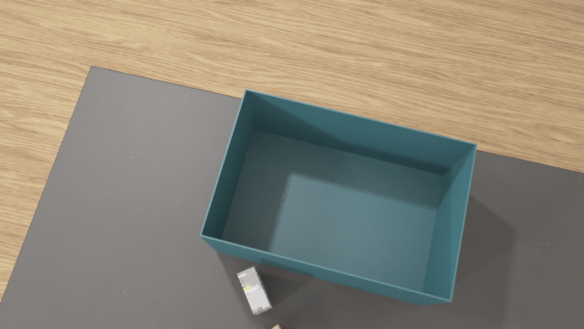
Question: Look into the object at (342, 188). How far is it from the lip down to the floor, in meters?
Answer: 0.11m

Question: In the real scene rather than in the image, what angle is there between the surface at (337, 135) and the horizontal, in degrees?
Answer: 90°

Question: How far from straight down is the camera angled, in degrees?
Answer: 17°

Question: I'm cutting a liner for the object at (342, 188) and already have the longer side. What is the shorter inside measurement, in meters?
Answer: 0.15m

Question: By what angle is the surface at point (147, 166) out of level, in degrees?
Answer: 0°

